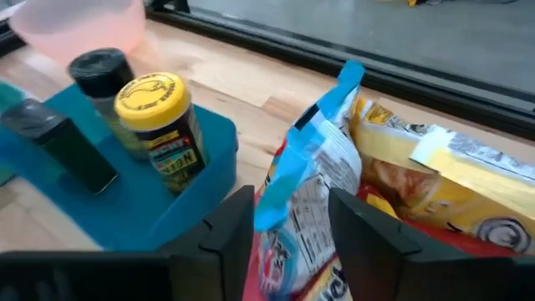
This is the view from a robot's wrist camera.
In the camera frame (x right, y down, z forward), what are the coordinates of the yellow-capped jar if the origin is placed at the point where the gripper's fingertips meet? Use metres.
(-0.084, -0.050, 0.065)

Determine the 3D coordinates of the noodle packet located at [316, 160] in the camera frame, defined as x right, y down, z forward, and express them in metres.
(0.022, 0.003, 0.123)

